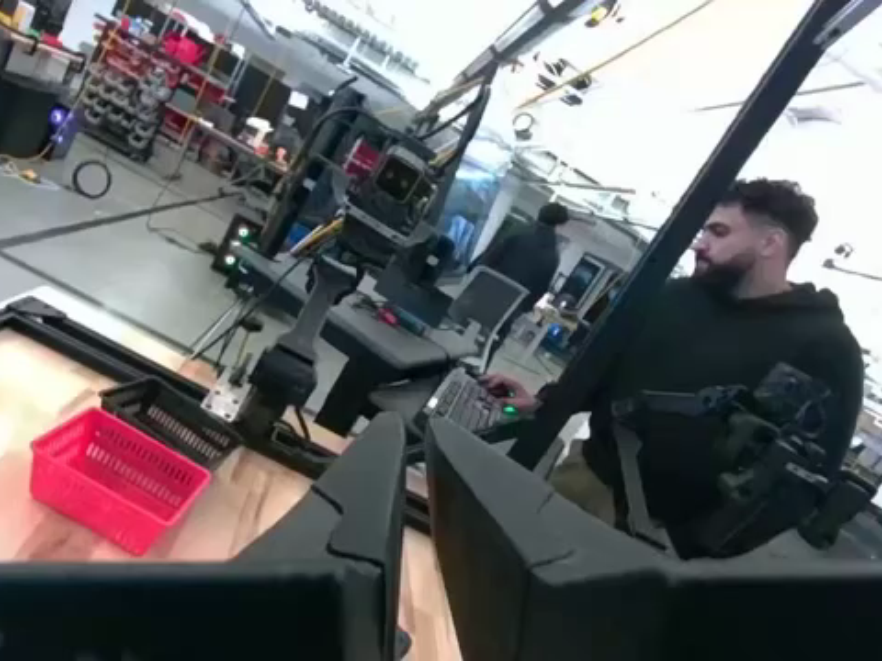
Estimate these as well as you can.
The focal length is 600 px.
Q: Judging by the image, how wide do you think the red basket seen at (105, 496) is? Roughly is fine. Spell it out.
A: one hundred forty millimetres
Q: Checking: how far is the red basket seen at (105, 496) from the black basket seen at (146, 403)? Roughly is fine. Spell it out.
A: one hundred sixty-six millimetres
Q: Need the farther of the red basket seen at (105, 496) and the black basket seen at (146, 403) from the camera.
A: the black basket
